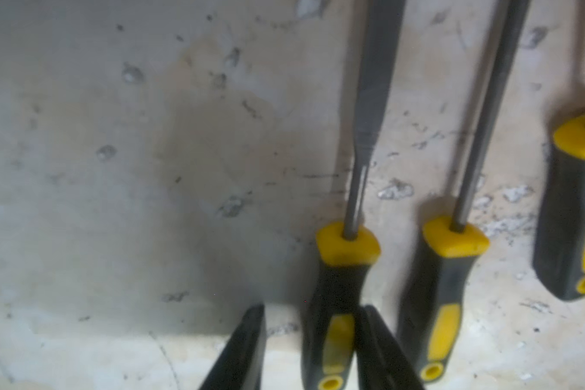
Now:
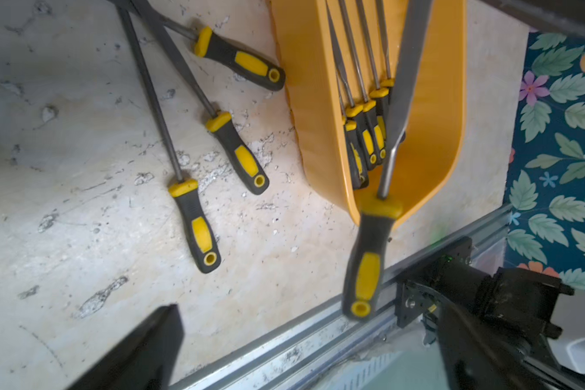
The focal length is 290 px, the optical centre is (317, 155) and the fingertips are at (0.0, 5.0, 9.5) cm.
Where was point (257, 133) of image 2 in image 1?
out of view
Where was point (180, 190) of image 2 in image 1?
[458, 247]
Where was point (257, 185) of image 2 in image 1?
[579, 287]
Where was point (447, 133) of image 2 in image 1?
out of view
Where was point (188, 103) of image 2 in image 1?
[552, 72]
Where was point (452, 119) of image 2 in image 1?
out of view
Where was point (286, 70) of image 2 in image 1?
out of view
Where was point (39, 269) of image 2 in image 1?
[195, 272]
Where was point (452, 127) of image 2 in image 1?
out of view
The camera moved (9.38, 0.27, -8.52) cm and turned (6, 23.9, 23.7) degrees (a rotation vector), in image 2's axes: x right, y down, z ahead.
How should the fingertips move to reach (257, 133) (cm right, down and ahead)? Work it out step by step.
Match in image 1: out of view, so can't triangulate
Estimated depth ≈ 21.3 cm
Right of the camera = (x - centre x) · depth / focal length = (257 - 317) · 21.3 / 290 = -4.4 cm
Down from the camera = (y - centre y) · depth / focal length = (133 - 155) · 21.3 / 290 = -1.6 cm
From the fingertips = (right, down, depth) - fingertips = (-4.4, -1.6, 21.3) - (0.0, 5.0, 9.5) = (-4.4, -6.6, 11.8) cm
Between the fingers? no
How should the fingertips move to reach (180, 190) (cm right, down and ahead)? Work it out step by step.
Match in image 1: (458, 247)
Lens distortion: small
Corrected for the turn = (458, 247) rotated by (-6, -23.9, -23.7) degrees = (360, 232)
Parallax in x = 360 - 180 = 180 px
Pixels from centre = 360 - 317 = 43 px
Depth = (focal length · move right - pixels from centre · move ahead) / parallax = (290 · 9.38 - 43 · (-8.52)) / 180 = (2720.2 - (-366.36)) / 180 = 3086.56 / 180 = 17.1 cm
Right of the camera ≈ -8.1 cm
Down from the camera ≈ 1.9 cm
From the fingertips = (right, down, depth) - fingertips = (-8.1, 1.9, 17.1) - (0.0, 5.0, 9.5) = (-8.1, -3.1, 7.6) cm
Between the fingers? no
